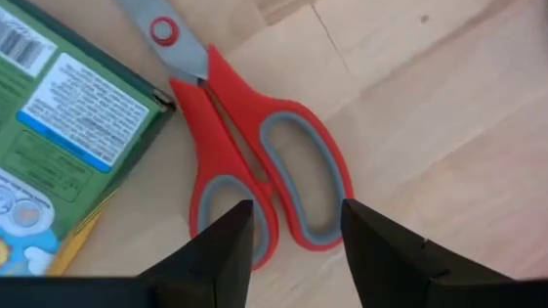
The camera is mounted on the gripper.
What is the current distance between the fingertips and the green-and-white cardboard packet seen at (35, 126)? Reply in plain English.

Right now, the green-and-white cardboard packet seen at (35, 126) is 91 mm from the gripper tips.

